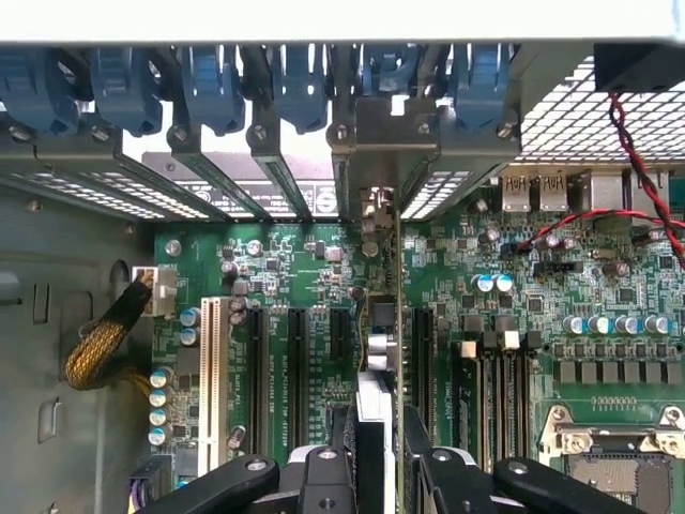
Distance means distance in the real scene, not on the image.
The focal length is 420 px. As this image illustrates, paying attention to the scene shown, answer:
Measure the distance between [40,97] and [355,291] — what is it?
0.151 metres

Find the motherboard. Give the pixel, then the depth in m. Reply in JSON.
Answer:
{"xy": [309, 268], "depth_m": 0.215}

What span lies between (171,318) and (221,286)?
0.029 meters

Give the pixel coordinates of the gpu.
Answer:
[398,322]

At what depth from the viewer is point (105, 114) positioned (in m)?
0.096

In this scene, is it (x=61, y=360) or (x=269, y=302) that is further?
(x=269, y=302)

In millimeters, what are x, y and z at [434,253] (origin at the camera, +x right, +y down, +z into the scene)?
(47, -4, 214)

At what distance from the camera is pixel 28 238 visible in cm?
14.1

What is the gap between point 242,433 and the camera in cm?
20.7

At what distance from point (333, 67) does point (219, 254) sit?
137 millimetres

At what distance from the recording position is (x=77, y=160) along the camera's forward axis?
0.355 feet

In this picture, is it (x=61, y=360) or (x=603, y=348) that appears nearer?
(x=61, y=360)

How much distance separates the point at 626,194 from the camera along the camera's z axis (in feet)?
0.609

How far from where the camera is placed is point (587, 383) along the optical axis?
8.18 inches

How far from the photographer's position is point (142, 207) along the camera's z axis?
17.4cm

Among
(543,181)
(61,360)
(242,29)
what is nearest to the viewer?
(242,29)

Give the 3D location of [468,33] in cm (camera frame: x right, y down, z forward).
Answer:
(2.0, -3.5, 6.5)

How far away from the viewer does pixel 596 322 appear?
204 millimetres

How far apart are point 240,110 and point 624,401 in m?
0.223
